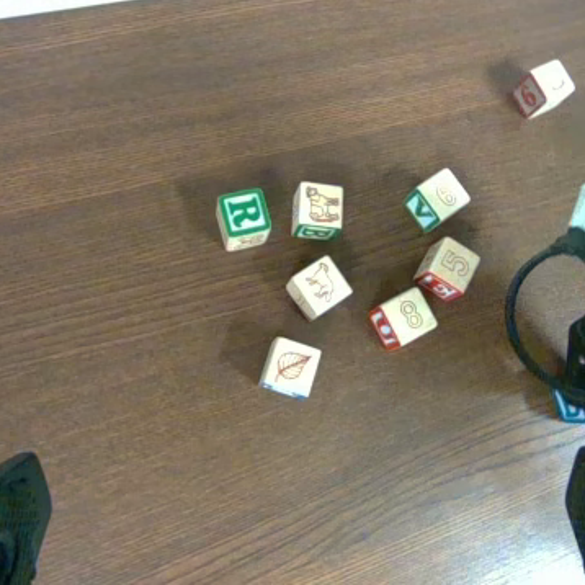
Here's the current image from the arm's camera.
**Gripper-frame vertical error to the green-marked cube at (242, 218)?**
3.7 cm down.

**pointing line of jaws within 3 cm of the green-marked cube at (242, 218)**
No.

